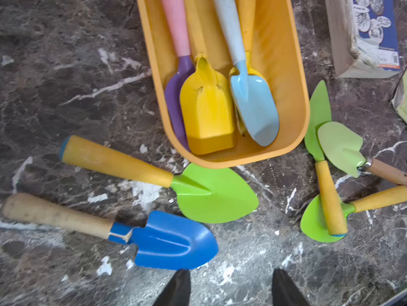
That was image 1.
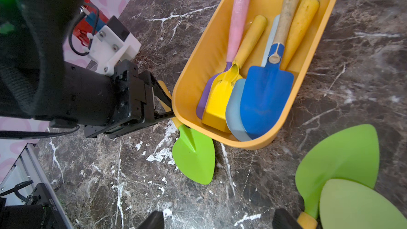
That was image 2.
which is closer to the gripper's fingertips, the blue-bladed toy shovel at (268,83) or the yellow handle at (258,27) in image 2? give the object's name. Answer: The blue-bladed toy shovel
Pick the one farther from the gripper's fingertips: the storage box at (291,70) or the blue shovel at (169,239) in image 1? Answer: The storage box
